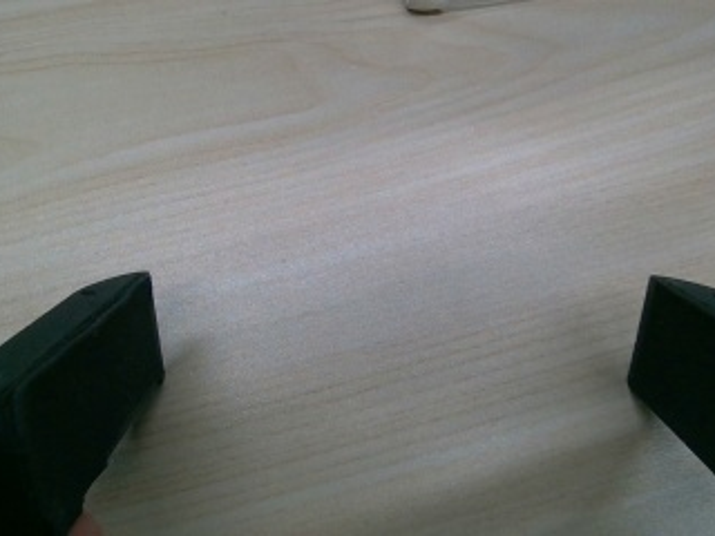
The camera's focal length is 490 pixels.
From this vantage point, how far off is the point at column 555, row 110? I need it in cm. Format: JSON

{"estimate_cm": 12.9}

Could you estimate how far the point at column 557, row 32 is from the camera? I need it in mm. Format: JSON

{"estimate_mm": 142}

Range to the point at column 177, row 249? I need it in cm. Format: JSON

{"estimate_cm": 11.1}

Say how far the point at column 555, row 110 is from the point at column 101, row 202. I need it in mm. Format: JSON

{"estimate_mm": 118}

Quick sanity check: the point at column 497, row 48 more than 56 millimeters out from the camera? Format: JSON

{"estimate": true}

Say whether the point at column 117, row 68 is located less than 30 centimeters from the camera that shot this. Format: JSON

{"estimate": true}

